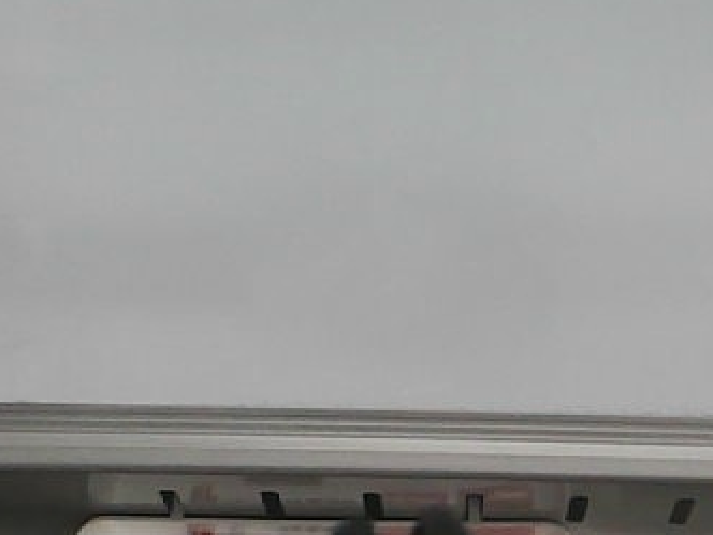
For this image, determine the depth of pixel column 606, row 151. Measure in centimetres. The depth is 25.7 centimetres.
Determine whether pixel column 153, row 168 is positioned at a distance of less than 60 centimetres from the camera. Yes
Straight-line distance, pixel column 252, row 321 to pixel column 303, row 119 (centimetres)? Looks like 5.8 centimetres.
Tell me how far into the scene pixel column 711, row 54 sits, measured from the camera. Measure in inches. 9.7 inches, roughly.
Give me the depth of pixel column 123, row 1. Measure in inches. The camera is 10.0 inches from pixel column 123, row 1.
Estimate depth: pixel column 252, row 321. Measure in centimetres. It's 28.4 centimetres away.
